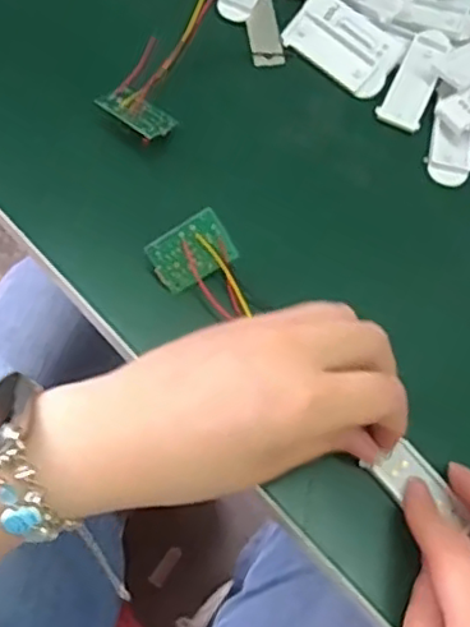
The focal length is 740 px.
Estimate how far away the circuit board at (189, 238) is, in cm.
33.6
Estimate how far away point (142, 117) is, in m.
0.360
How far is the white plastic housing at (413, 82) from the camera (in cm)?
37.8
